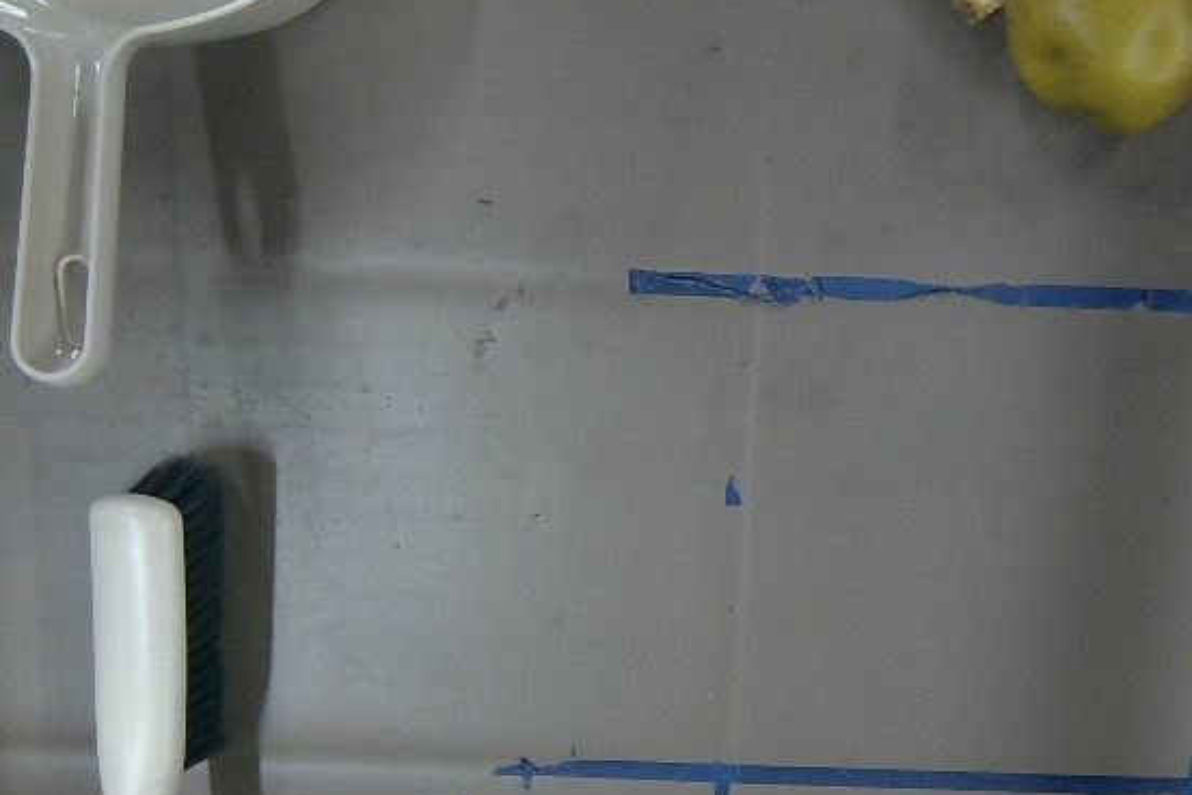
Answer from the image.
### Let me know the length of the handle at column 70, row 212. (in meters) A rough figure will do.
Roughly 0.13 metres at its longest.

### I want to know how far the handle at column 70, row 212 is from the camera. (in meters) A rough figure will do.
Estimated at 0.37 metres.

